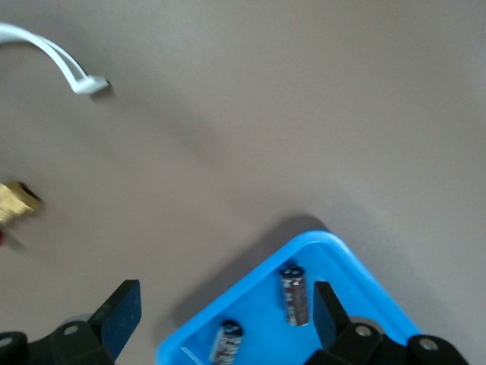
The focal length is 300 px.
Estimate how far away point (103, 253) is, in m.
0.347
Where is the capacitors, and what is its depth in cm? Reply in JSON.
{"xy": [226, 342], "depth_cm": 33.3}
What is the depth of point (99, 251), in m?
0.347
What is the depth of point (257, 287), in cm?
35.1
